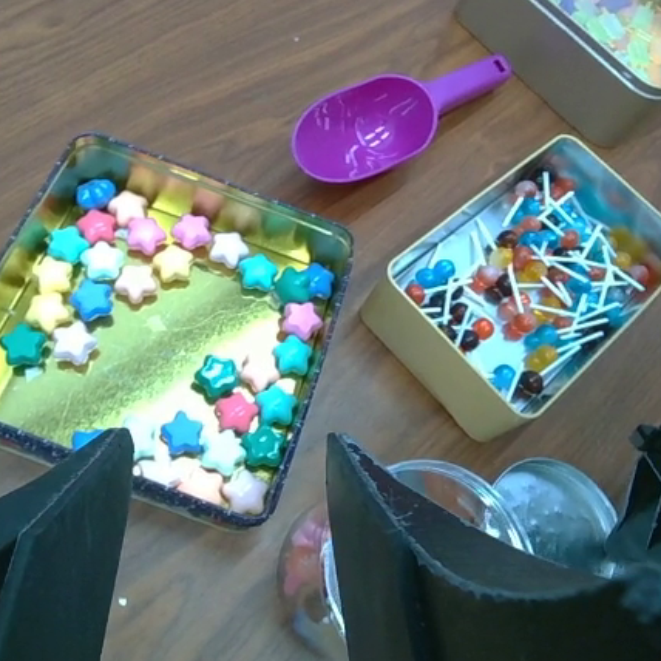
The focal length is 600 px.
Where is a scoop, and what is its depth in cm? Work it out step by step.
Pixel: (372, 124)
Opposite edges: (388, 74), (418, 154)
Apparent size = sqrt((418 - 388)**2 + (154 - 74)**2) = 85 px
Physical size ~ 5.7 cm
Distance = focal length * physical size / apparent size = 600 * 5.7 / 85 = 40.2 cm
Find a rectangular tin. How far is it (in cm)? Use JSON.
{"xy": [484, 413], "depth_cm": 33.2}
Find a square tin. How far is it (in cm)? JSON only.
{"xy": [593, 91], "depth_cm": 45.0}
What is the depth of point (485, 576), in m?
0.065
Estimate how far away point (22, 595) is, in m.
0.079
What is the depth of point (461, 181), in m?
0.437
